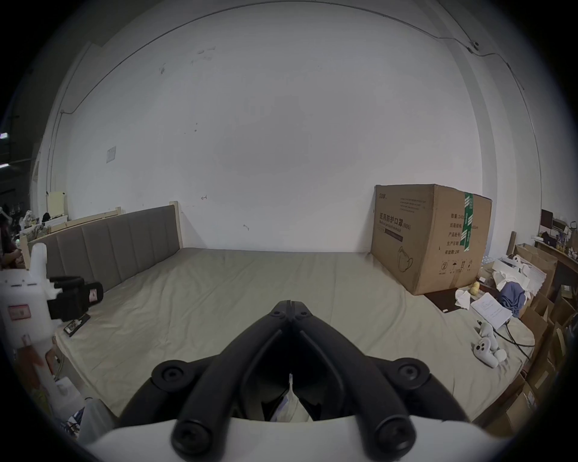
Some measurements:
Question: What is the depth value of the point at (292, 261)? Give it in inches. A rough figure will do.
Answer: The point at (292, 261) sits about 40 inches away.

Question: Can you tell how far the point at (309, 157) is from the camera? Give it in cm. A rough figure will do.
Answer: 107 centimeters, roughly.

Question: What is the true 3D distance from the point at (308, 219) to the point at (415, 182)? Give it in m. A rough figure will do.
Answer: I get 0.91 meters.

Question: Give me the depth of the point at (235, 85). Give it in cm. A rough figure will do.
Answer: 96 centimeters.

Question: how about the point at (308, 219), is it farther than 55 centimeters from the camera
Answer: yes

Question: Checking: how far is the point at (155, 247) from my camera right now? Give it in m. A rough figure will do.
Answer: I'd estimate 0.92 meters.

